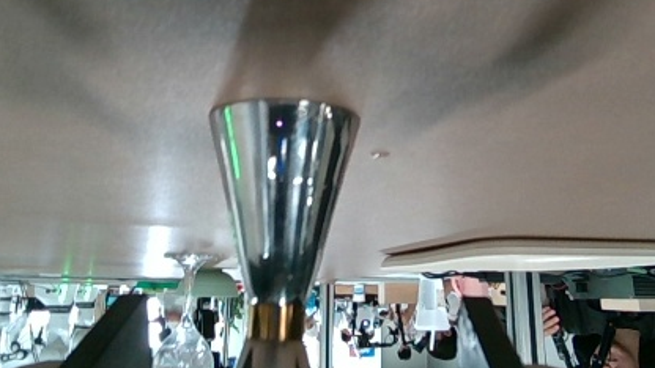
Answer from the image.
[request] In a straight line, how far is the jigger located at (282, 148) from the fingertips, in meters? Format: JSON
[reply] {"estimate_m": 0.055}
